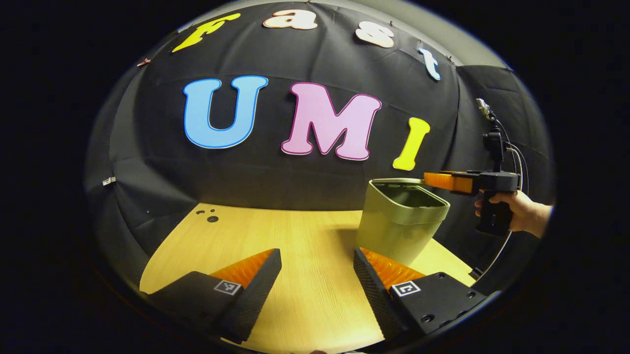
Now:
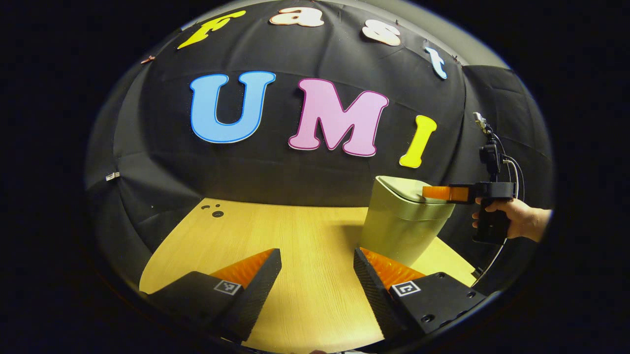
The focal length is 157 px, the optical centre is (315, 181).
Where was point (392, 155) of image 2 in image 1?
[385, 158]
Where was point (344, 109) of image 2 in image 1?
[337, 113]
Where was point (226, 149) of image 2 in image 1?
[219, 154]
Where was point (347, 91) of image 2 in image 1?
[340, 94]
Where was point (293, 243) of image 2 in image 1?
[288, 247]
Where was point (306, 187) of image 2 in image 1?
[300, 191]
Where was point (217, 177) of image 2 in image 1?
[211, 182]
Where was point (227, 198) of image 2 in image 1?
[221, 203]
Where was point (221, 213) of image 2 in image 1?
[216, 218]
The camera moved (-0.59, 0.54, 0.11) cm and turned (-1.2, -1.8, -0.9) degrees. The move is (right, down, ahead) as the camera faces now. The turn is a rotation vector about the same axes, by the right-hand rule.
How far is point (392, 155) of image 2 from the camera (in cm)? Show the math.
In image 1: (385, 158)
Lens distortion: too large to triangulate
Depth ≈ 58.8 cm
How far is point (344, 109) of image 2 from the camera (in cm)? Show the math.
In image 1: (337, 113)
Lens distortion: too large to triangulate
Depth ≈ 48.5 cm
